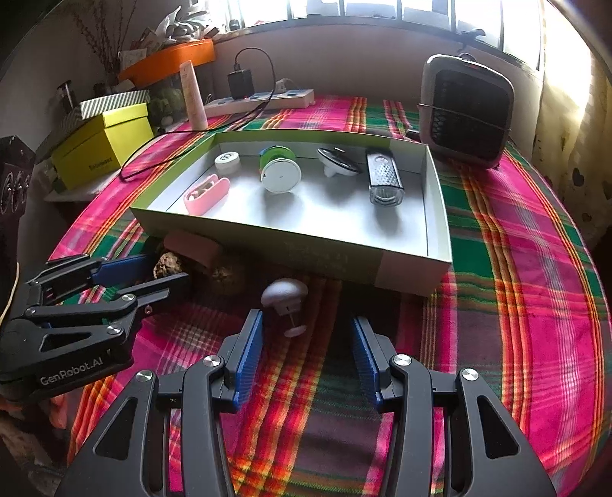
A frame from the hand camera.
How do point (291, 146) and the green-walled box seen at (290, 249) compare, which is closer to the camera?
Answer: the green-walled box seen at (290, 249)
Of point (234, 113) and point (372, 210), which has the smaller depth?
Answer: point (372, 210)
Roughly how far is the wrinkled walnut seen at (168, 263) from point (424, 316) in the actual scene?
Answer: 6.3 inches
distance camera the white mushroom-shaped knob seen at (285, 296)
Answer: 4.5 inches
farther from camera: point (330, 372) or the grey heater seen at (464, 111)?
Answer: the grey heater seen at (464, 111)
